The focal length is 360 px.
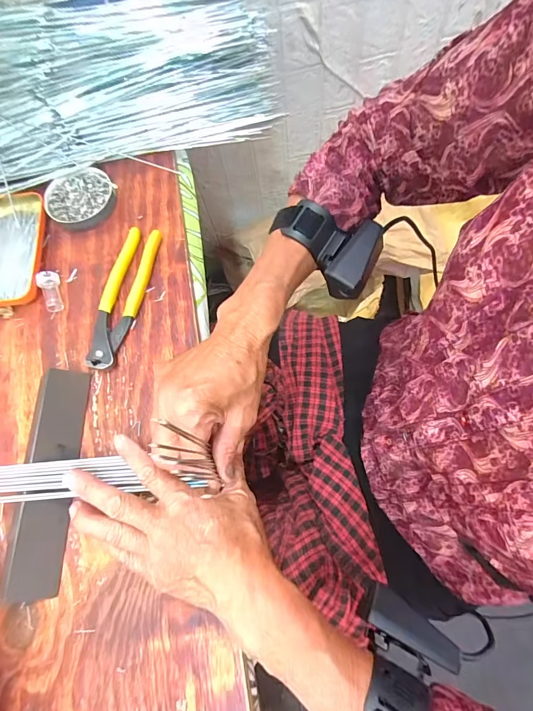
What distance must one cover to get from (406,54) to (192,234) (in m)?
0.632

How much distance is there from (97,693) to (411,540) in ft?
1.014

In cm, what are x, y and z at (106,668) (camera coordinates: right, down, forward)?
(-12.7, 24.9, 28.8)

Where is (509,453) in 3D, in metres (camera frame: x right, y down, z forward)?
(0.134, 0.054, 0.200)

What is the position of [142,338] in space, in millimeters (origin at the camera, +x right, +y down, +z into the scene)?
(-130, -18, 378)

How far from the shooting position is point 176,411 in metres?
0.264

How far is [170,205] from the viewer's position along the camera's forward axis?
0.434m

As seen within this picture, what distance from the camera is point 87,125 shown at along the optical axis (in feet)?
1.486

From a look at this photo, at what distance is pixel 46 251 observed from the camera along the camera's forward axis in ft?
1.390

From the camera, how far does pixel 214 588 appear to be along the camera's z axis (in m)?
0.266

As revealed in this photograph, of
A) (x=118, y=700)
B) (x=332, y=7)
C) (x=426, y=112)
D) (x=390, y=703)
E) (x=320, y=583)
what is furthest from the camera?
(x=332, y=7)

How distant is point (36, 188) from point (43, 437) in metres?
0.305

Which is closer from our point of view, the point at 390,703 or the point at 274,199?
the point at 390,703

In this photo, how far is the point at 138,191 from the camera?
17.46 inches

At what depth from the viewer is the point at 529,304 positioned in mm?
190

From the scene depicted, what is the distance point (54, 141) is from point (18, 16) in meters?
0.218

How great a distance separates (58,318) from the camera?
39.6 cm

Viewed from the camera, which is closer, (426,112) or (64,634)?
(426,112)

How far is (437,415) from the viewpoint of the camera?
0.888 ft

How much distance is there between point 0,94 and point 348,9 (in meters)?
0.571

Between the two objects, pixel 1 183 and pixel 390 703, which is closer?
pixel 390 703

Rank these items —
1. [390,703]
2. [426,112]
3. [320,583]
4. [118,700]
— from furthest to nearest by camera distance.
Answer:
[320,583], [118,700], [426,112], [390,703]

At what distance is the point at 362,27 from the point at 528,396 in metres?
0.768
